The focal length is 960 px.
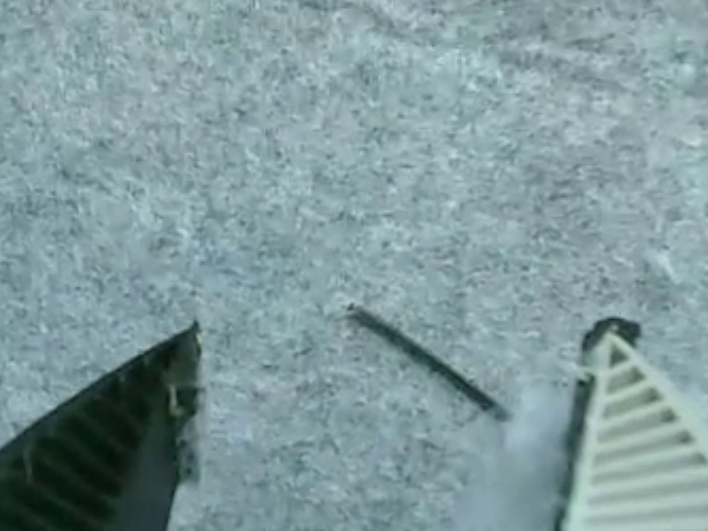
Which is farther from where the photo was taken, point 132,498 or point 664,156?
point 664,156

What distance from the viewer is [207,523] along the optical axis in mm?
198

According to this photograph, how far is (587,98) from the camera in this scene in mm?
175

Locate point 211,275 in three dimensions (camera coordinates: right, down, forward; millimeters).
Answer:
(-29, 2, 193)

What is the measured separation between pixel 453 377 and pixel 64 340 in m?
0.08

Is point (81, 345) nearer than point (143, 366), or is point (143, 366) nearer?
point (143, 366)

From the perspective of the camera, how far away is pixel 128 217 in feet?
0.64

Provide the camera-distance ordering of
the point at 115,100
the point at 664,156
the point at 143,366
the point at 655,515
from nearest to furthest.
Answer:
the point at 655,515 → the point at 143,366 → the point at 664,156 → the point at 115,100

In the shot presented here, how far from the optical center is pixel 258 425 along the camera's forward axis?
194mm

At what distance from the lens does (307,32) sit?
18.4 cm

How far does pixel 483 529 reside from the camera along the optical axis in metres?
0.19

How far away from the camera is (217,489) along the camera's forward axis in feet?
0.65

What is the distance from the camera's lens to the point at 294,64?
185mm

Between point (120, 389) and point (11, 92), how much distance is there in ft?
0.35

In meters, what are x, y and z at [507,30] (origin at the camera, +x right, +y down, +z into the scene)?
(0.027, -0.043, 0.177)

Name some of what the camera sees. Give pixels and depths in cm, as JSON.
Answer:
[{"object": "thin dark strip", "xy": [424, 357], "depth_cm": 18.6}]

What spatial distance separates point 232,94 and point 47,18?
4.5 cm
